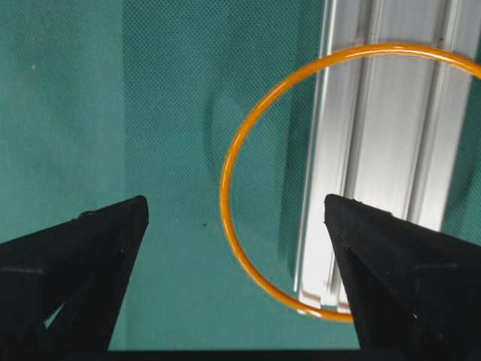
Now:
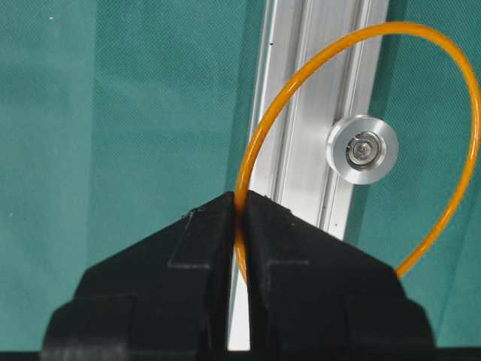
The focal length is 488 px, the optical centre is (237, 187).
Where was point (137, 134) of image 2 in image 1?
out of view
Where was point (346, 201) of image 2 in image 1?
[470, 31]
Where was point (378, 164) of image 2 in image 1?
out of view
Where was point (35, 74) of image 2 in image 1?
out of view
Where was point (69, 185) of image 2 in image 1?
[99, 33]
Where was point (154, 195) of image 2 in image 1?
[203, 45]
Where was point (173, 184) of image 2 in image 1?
[227, 30]
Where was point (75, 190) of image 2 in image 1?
[106, 40]
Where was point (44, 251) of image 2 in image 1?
[74, 122]
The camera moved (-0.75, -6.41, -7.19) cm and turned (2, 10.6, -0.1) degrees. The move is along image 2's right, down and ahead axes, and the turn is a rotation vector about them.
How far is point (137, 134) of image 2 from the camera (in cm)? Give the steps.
In image 1: out of view, so can't triangulate
Estimated depth ≈ 28.6 cm
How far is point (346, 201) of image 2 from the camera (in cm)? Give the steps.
In image 1: (470, 31)
Lens distortion: small
Corrected for the turn = (470, 31) rotated by (-2, -10.6, 0.1) degrees = (366, 59)
Shift in y = 59 - 201 = -142 px
Pixels from centre = 59 - 187 = -128 px
Depth = (focal length * move down - pixels from centre * move ahead) / shift = (488 * (-6.41) - (-128) * (-7.19)) / (-142) = (-3128.08 - 920.32) / (-142) = -4048.4 / (-142) = 28.5 cm
